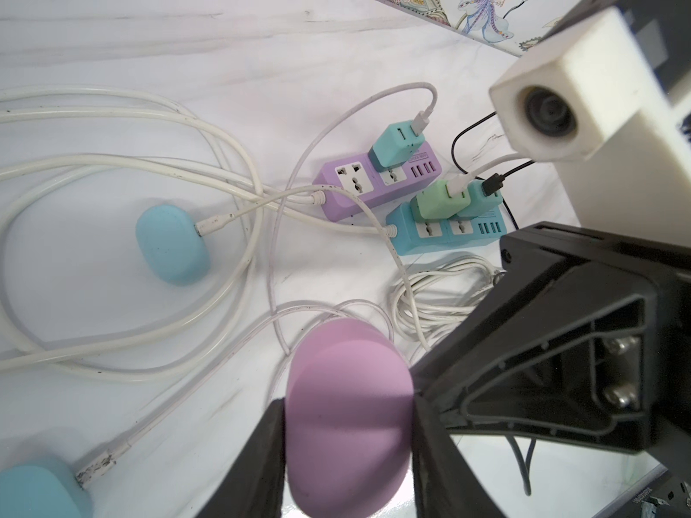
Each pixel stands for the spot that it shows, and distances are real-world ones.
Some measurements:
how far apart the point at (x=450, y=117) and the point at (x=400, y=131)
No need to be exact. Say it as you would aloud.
twenty-two centimetres

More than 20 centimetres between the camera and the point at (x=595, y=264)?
nope

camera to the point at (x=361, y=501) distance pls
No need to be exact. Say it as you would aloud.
nine centimetres

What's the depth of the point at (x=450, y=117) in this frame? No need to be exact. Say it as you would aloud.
forty-four centimetres

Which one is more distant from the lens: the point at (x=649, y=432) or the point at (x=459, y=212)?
the point at (x=459, y=212)

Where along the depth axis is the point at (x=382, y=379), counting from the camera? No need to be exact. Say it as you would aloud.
nine centimetres

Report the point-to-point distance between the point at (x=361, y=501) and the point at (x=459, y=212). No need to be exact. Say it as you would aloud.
twenty-eight centimetres

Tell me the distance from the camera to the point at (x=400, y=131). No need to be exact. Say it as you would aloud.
twenty-eight centimetres

